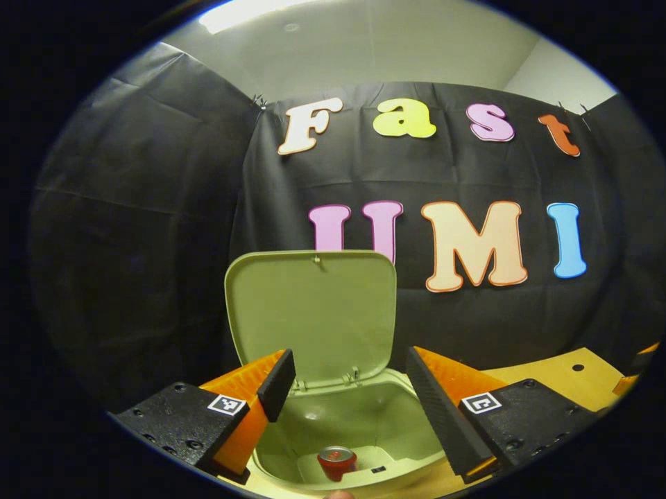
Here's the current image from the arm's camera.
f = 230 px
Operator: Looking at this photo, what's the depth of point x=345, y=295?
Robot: 22.4 centimeters
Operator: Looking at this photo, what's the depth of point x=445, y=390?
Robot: 7.2 centimeters
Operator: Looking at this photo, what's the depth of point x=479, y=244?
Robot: 53.7 centimeters
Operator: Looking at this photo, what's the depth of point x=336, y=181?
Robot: 68.4 centimeters
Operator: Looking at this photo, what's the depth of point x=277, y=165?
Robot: 76.3 centimeters
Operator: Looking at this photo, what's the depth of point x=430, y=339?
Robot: 56.9 centimeters
